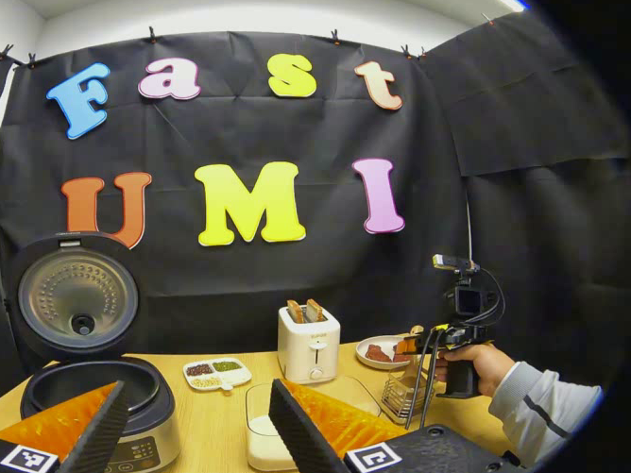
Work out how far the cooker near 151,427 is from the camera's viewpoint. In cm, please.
23.5 centimeters
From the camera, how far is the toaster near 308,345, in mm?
577 millimeters
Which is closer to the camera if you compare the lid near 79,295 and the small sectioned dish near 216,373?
The lid
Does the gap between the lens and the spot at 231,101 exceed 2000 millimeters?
No
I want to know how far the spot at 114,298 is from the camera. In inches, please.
14.5 inches
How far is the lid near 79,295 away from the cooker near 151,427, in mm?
253 millimeters
